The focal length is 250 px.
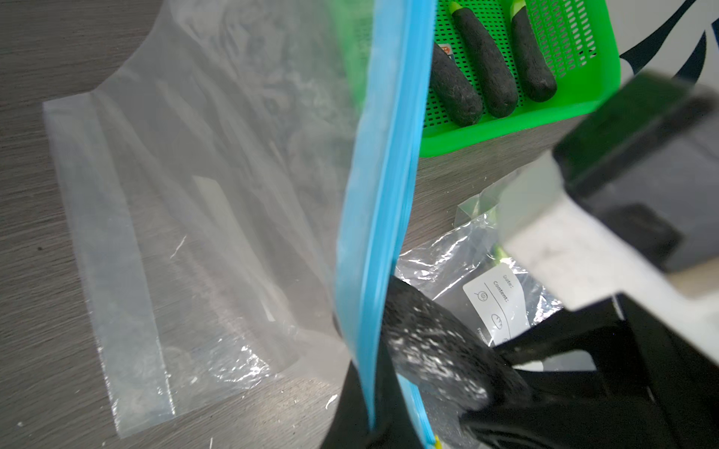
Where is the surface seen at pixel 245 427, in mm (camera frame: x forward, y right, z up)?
(237, -114, -187)

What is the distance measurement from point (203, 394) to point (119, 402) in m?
0.061

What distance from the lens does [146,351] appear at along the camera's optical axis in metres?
0.216

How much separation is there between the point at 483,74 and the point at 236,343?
1.331 ft

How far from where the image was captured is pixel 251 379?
0.241 metres

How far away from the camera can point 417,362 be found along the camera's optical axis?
0.101 m

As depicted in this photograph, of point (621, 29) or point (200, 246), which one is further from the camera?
point (621, 29)

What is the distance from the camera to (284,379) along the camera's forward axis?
0.251 meters

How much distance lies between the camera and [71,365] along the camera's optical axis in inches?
7.87

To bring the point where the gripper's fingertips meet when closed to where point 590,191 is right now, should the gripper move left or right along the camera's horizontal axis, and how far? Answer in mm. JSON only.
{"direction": "right", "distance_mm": 42}

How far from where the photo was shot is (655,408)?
72 mm

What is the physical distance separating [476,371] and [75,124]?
337 mm

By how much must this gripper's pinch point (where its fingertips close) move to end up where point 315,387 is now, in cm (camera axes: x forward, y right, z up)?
(16.6, -5.3, -11.7)

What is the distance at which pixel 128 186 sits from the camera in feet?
0.723

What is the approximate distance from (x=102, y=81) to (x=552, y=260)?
341mm

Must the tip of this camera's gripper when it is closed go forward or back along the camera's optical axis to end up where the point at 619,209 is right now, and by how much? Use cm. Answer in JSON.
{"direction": "back", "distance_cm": 4.8}

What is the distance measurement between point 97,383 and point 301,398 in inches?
6.61

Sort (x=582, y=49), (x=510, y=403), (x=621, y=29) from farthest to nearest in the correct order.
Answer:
(x=621, y=29) > (x=582, y=49) > (x=510, y=403)

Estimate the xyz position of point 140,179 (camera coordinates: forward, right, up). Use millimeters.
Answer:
(224, -202, 31)

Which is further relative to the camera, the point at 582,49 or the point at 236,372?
the point at 582,49

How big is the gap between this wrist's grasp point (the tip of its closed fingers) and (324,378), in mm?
207

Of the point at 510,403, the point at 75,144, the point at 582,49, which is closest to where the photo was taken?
the point at 510,403

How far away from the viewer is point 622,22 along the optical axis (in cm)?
43.0

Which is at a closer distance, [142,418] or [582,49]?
[142,418]

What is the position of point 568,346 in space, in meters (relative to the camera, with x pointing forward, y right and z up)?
(0.102, 0.082, -0.050)

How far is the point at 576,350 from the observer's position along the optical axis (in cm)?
10.2

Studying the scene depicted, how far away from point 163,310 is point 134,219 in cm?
7.9
